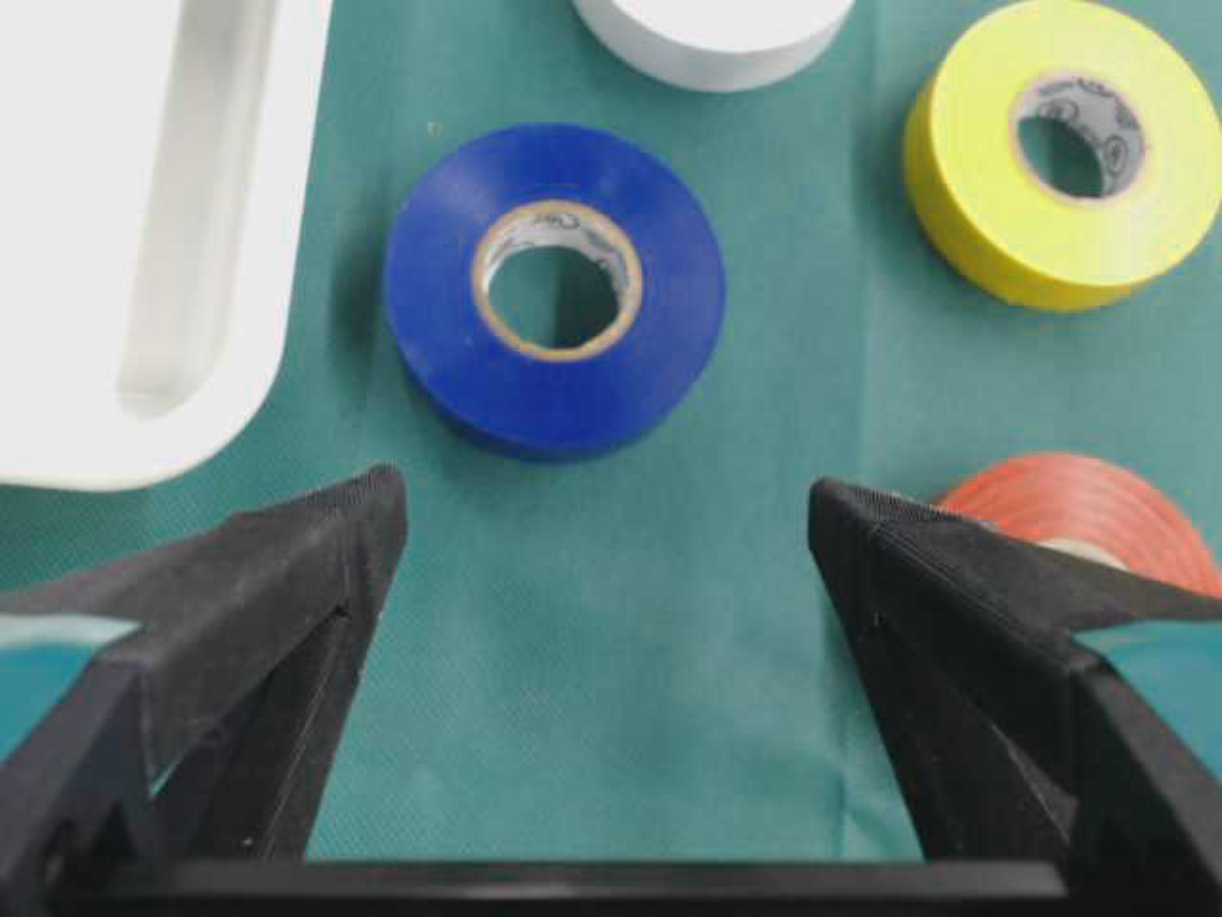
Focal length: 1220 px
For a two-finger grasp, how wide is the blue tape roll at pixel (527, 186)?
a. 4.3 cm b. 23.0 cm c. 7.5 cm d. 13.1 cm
c. 7.5 cm
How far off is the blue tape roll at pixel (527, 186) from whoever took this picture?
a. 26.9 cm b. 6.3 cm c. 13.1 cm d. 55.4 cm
a. 26.9 cm
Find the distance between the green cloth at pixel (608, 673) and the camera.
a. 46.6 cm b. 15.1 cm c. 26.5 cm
c. 26.5 cm
